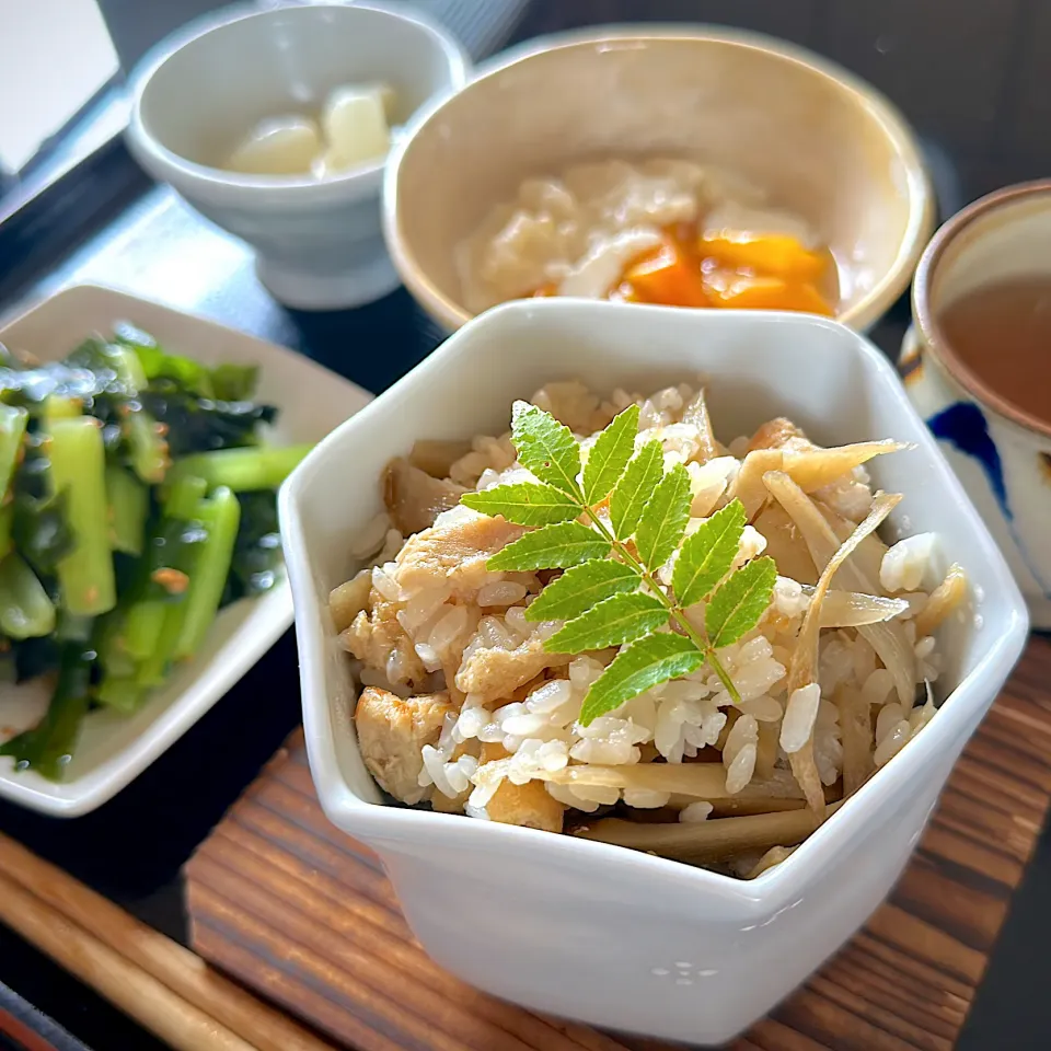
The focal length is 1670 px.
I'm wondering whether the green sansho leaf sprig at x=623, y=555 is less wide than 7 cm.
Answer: yep
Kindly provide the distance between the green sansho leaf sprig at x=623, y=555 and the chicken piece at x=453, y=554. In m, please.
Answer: ~0.030 m
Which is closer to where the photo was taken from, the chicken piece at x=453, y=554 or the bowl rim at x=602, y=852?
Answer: Looks like the bowl rim.
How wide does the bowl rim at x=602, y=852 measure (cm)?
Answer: Something like 9.8 cm.
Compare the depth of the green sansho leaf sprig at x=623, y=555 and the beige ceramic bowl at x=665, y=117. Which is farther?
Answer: That would be the beige ceramic bowl.
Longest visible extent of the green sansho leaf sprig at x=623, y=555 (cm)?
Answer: Looks like 5.3 cm.
